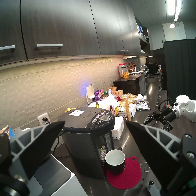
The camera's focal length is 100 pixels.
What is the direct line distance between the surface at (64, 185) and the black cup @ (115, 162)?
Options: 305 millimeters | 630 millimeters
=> 305 millimeters
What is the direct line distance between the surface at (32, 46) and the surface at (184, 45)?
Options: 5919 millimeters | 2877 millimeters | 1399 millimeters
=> 2877 millimeters
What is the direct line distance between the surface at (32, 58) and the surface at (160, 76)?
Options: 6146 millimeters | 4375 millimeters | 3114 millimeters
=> 3114 millimeters
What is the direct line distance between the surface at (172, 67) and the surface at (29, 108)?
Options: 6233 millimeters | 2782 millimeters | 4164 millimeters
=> 2782 millimeters
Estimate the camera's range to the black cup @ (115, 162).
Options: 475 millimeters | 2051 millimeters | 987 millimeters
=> 475 millimeters
